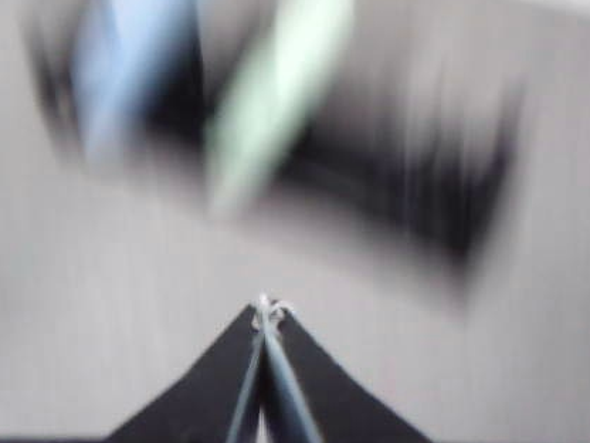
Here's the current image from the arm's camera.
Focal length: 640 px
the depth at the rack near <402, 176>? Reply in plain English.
Relative to the camera, the rack near <402, 176> sits at a depth of 22.0 inches.
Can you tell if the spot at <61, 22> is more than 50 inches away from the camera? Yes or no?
No.
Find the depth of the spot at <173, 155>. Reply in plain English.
From the lens, the spot at <173, 155> is about 22.2 inches away.
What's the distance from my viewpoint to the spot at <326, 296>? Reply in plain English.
The camera sees the spot at <326, 296> at a depth of 20.2 inches.
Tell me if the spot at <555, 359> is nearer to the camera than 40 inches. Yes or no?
Yes.
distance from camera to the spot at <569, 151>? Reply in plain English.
Seen from the camera, the spot at <569, 151> lies at a depth of 23.7 inches.
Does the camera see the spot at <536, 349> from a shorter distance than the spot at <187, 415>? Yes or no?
No.
